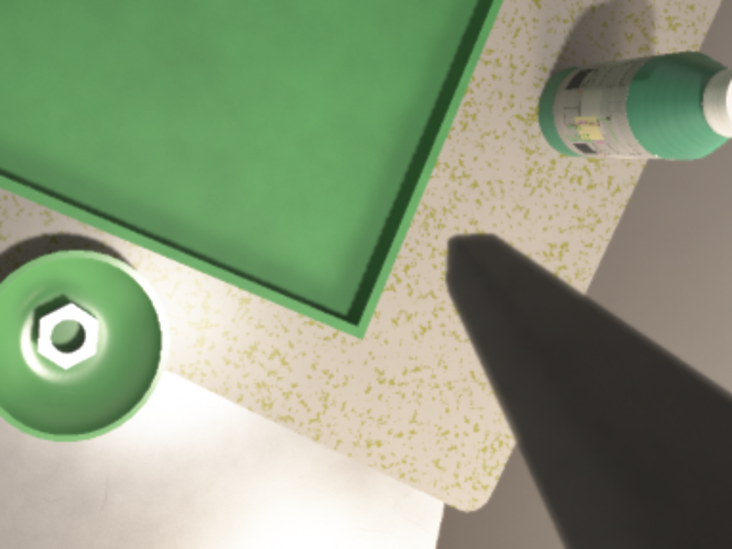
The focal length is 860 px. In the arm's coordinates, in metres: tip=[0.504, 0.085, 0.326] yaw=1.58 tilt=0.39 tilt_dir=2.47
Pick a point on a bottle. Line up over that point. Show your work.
Bottle: at (656, 108)
Where the gripper would land: (73, 184)
Offset right in the picture ≈ 0.256 m
Offset up in the picture ≈ 0.029 m
Picture right, in the arm's axes = (cos(yaw), sin(yaw)) = (cos(1.58), sin(1.58)) = (-0.009, 1.000)
Picture up, in the arm's axes = (-sin(yaw), cos(yaw)) = (-1.000, -0.009)
Move = offset right × picture right + offset up × picture up = 0.256 × (-0.009, 1.000) + 0.029 × (-1.000, -0.009) = (-0.031, 0.256) m
Target = tip + move = (0.504, 0.085) + (-0.031, 0.256) = (0.473, 0.341) m
Length of the move = √((-0.031)² + 0.256²) = 0.258 m
Lined up already (within 0.02 m)? 0.258 ≥ 0.02, so no
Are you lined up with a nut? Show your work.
Nut: at (75, 351)
Where the gripper would land: (73, 184)
Offset right in the picture ≈ -0.003 m
Offset up in the picture ≈ -0.077 m
Picture right, in the arm's axes = (cos(yaw), sin(yaw)) = (cos(1.58), sin(1.58)) = (-0.009, 1.000)
Picture up, in the arm's axes = (-sin(yaw), cos(yaw)) = (-1.000, -0.009)
Move = offset right × picture right + offset up × picture up = -0.003 × (-0.009, 1.000) + (-0.077) × (-1.000, -0.009) = (0.077, -0.002) m
Target = tip + move = (0.504, 0.085) + (0.077, -0.002) = (0.581, 0.083) m
Length of the move = √(0.077² + (-0.002)²) = 0.077 m
Lined up (within 0.02 m)? 0.077 ≥ 0.02, so no
